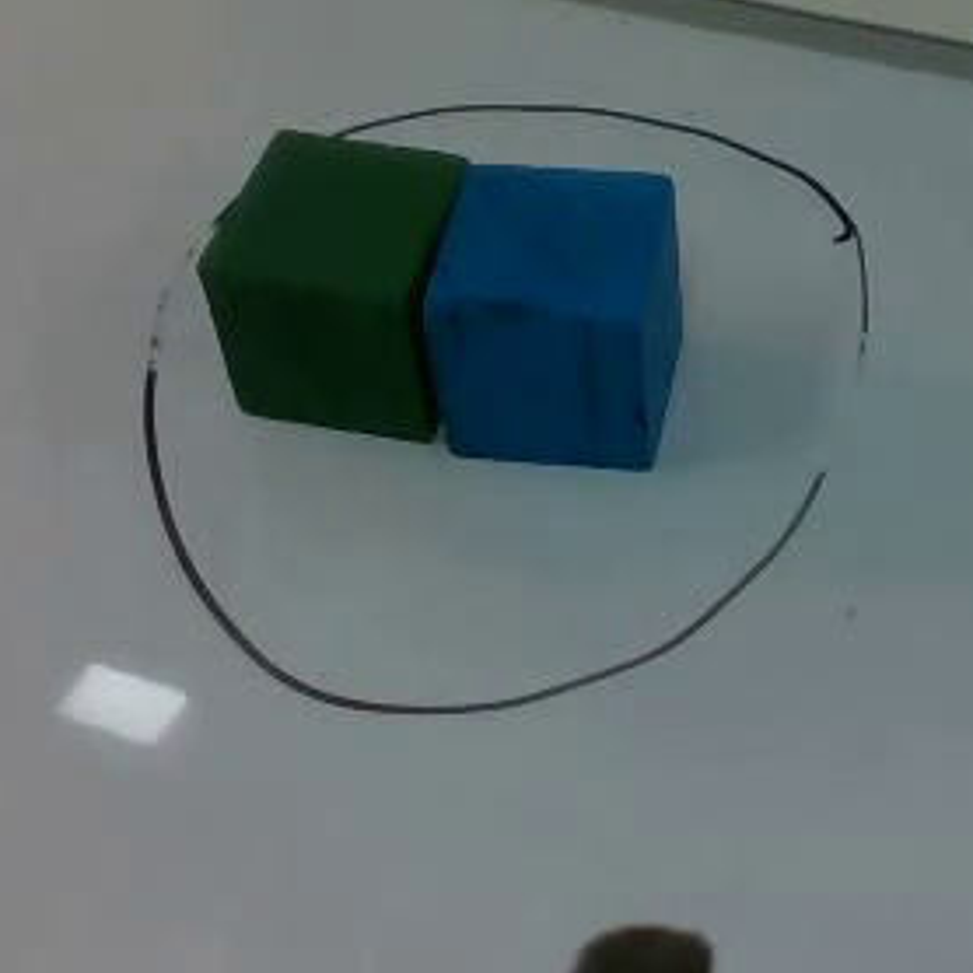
Moving the center of a region of interest from the green cube @ (x=316, y=260) over to the blue cube @ (x=558, y=302), is the horizontal move to the right or left? -> right
If you guide a person facing the camera toward the green cube @ (x=316, y=260) by clock directions, with 12 straight ahead, is it closer to 3 o'clock or 9 o'clock? -> 3 o'clock
